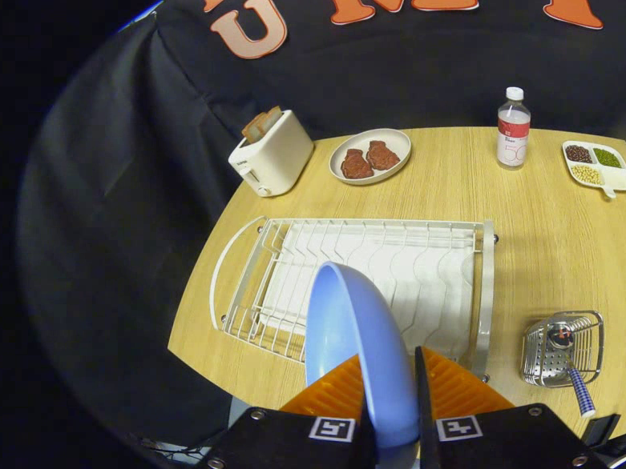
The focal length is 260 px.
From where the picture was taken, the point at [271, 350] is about 41.6 cm away.
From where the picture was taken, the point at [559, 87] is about 29.1 cm away.
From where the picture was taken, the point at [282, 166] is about 60.6 cm away.
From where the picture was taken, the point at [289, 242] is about 52.5 cm away.
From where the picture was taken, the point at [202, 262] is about 68.1 cm away.
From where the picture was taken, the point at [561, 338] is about 18.5 cm away.
